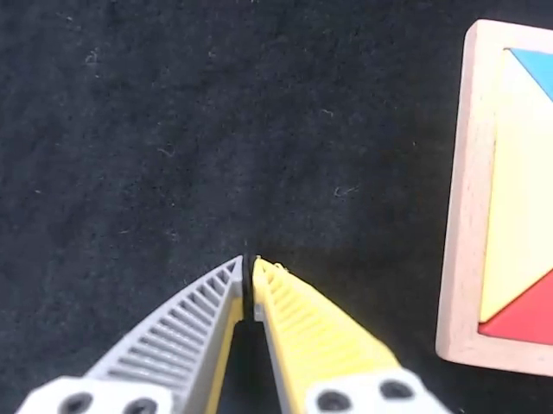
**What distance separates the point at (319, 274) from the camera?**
135 mm

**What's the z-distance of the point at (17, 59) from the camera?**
145 mm

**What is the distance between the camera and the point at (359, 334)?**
91 mm

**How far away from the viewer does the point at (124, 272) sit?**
136 mm

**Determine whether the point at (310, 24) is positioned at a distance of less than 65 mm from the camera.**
no

